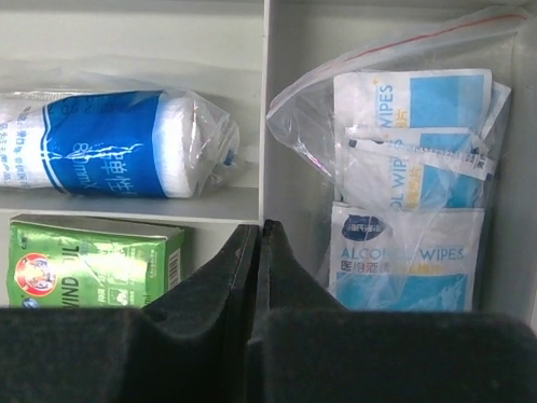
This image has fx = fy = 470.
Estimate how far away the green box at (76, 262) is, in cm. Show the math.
Real span ~ 5.8 cm
Endpoints: (8, 260), (179, 267)
Span in pixels = sqrt((179 - 8)**2 + (267 - 260)**2) = 171 px
Distance from the camera = focal length * real span / span in pixels = 470 * 5.8 / 171 = 15.9 cm
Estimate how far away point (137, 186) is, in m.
0.14
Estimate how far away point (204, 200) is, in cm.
15.0
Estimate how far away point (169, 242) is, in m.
0.16
